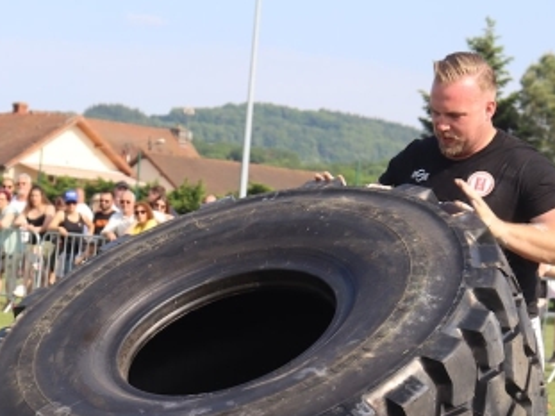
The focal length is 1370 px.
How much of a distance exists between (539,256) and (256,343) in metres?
1.04

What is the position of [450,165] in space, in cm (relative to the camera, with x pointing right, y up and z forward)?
(61, 15, 490)

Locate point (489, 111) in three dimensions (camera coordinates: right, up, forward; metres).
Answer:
(0.75, 0.34, 4.88)

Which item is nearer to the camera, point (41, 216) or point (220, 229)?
point (220, 229)

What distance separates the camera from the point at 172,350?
4.83 metres

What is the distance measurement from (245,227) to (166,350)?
529mm

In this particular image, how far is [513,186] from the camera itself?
476cm

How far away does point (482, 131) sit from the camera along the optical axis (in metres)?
4.80

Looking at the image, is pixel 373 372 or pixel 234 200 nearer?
pixel 373 372

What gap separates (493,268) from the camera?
3.95 m

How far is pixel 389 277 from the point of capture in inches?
162

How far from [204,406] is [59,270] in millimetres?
14443

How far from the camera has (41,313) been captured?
4566 millimetres

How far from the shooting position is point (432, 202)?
4.41 m

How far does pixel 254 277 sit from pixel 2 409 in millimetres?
1021

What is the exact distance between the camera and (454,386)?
358 cm

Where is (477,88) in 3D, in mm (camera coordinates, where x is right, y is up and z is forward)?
(683, 409, 4745)

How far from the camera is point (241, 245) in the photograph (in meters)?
4.66

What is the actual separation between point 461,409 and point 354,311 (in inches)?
21.9

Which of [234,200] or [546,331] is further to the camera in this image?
[546,331]

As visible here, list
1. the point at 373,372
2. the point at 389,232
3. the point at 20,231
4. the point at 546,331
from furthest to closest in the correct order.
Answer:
the point at 546,331
the point at 20,231
the point at 389,232
the point at 373,372

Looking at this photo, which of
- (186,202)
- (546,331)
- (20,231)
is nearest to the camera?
(20,231)

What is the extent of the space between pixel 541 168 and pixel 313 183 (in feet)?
2.60
